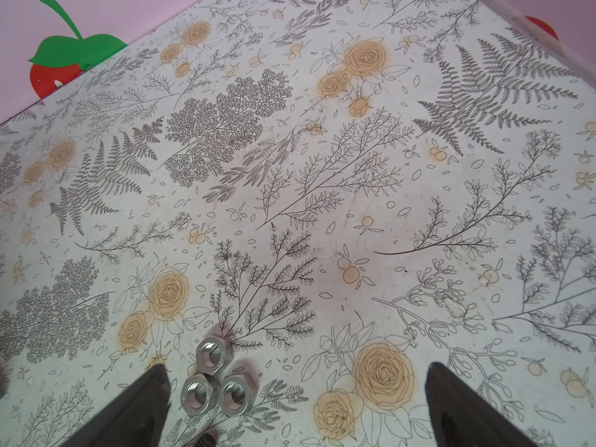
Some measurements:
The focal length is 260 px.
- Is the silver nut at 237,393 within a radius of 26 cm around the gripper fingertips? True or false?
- true
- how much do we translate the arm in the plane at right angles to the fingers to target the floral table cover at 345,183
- 4.0 cm to the right, 2.0 cm up
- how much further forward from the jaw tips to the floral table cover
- 16.0 cm
